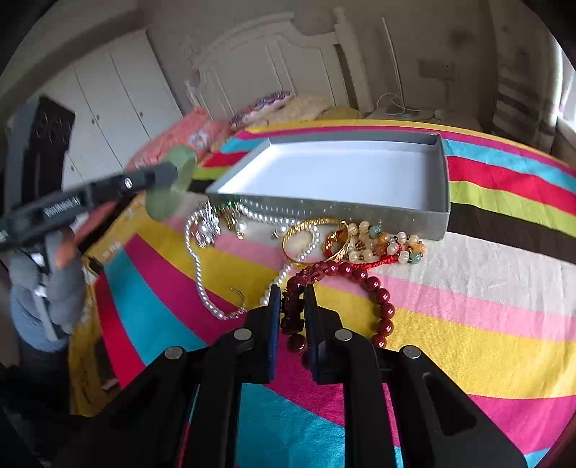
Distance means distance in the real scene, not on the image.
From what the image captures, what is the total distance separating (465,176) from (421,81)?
2.846ft

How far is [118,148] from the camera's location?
5.061ft

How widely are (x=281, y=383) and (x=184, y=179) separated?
0.174 metres

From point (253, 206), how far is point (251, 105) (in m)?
1.008

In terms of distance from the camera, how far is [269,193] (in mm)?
290

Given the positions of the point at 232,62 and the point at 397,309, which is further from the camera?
the point at 232,62

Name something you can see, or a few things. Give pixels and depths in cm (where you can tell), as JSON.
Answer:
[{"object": "mixed-bead bracelet", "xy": [387, 245]}, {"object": "empty grey box", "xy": [324, 212], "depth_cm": 20.6}]

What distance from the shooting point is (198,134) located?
1105 mm

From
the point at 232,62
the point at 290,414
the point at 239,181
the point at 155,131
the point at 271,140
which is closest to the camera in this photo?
the point at 290,414

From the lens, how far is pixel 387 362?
0.216 ft

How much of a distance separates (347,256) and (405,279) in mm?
51

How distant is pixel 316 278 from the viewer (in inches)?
6.45

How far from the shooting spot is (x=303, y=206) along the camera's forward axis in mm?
213

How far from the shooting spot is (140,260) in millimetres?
293

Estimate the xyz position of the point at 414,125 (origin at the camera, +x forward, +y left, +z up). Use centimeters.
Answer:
(32.8, -23.3, 21.0)

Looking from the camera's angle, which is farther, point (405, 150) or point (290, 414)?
point (405, 150)

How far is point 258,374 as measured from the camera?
62mm

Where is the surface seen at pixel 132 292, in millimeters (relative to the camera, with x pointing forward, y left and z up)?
(244, 217, -75)
